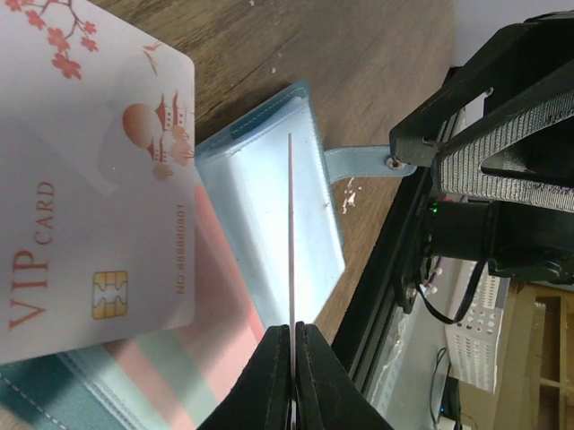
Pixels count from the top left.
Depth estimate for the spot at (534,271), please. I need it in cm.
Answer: Somewhere near 30.9 centimeters.
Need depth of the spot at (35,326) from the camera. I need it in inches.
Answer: The spot at (35,326) sits about 3.0 inches away.
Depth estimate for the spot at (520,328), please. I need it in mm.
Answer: 2987 millimeters from the camera.
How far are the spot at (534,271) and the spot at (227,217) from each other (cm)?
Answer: 30.6 centimeters or so.
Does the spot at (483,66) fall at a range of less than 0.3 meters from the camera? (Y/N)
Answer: Y
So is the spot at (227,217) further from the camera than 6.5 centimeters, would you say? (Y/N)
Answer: Y
